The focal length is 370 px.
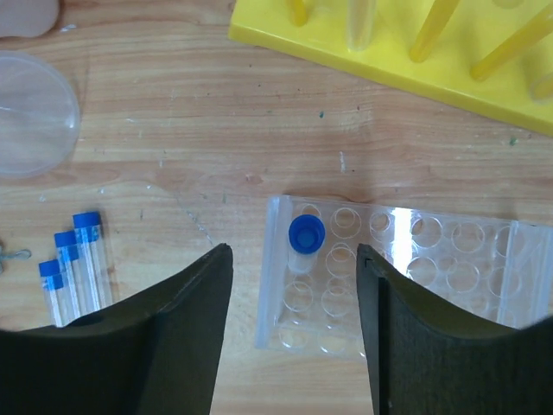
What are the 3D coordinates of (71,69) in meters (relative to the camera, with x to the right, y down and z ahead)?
(-0.121, -0.082, 0.230)

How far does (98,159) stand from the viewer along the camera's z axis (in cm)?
23.0

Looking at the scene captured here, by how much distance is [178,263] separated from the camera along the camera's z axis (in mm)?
225

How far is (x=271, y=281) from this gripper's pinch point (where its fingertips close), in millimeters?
71

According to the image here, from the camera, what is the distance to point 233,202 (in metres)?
0.217

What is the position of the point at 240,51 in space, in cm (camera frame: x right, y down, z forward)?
(-2.0, -8.8, 21.1)

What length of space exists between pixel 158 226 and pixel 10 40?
0.468 feet

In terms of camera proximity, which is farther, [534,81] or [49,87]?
[49,87]

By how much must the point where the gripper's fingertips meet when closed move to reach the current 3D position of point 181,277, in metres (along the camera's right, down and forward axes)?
(-0.034, 0.001, -0.040)

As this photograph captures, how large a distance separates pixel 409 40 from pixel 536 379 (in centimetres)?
18.3

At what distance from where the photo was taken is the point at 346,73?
201 mm

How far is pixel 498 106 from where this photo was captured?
176mm

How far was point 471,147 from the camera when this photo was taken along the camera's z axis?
191mm

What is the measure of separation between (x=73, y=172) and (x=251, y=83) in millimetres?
121

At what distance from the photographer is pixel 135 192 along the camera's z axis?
227mm

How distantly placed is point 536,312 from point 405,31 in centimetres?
16.5

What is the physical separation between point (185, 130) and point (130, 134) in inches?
1.34

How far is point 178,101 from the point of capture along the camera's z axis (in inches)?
8.63

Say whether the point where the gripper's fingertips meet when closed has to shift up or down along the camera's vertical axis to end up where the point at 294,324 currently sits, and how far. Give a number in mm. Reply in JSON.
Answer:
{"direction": "down", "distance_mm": 49}

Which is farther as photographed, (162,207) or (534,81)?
(162,207)

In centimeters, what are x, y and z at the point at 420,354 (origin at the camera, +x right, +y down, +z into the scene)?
(2.5, 2.6, 6.3)

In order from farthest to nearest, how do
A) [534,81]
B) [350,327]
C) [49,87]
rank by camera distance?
[49,87] > [350,327] > [534,81]

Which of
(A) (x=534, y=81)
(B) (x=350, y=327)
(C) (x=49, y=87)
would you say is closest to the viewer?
(A) (x=534, y=81)

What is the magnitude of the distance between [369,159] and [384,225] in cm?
3.7

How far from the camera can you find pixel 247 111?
0.212 metres

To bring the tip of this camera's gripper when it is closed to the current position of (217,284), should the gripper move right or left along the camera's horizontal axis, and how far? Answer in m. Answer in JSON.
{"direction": "left", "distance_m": 0.026}
